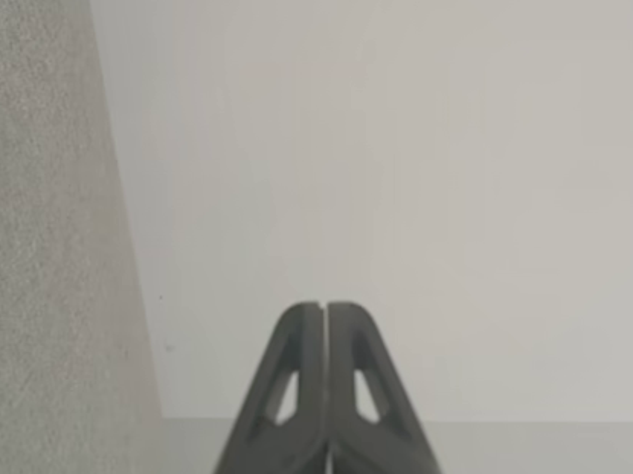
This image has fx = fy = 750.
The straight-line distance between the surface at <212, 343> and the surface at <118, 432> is 14 in.
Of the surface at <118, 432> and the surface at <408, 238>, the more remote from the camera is the surface at <408, 238>.
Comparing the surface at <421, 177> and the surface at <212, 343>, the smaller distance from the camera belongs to the surface at <421, 177>.
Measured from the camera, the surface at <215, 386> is 32 in away.
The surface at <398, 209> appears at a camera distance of 27 in.
